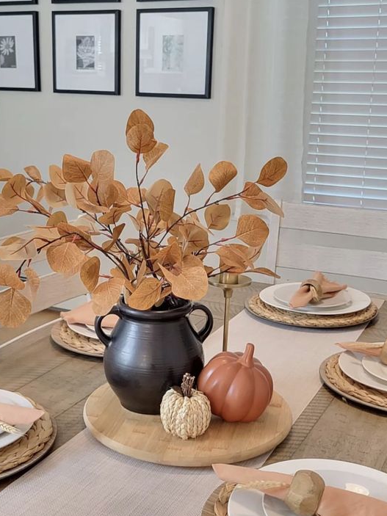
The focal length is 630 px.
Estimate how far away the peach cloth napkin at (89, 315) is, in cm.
136.9
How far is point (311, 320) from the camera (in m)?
1.477
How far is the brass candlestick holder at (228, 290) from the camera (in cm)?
102.3
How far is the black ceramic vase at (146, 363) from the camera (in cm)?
95.1
